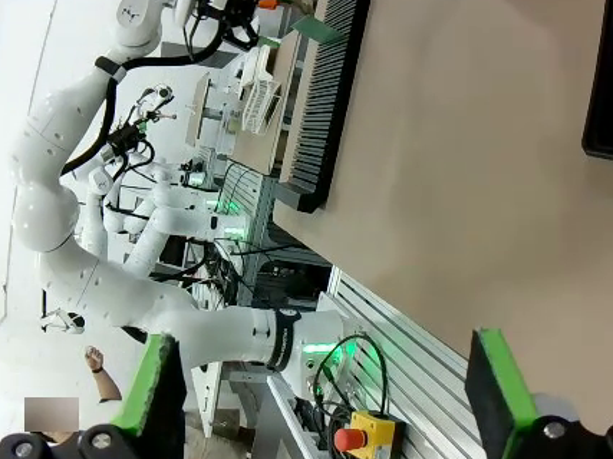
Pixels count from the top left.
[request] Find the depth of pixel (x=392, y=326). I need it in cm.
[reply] ~89.9 centimeters
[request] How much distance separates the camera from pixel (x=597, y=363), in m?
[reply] ~0.315 meters
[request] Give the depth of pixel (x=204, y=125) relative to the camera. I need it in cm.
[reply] ~395.0 centimeters
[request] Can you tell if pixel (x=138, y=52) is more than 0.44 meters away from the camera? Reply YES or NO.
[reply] YES
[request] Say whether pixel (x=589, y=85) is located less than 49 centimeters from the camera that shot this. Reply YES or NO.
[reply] YES
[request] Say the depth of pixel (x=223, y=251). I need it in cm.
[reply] ~213.8 centimeters
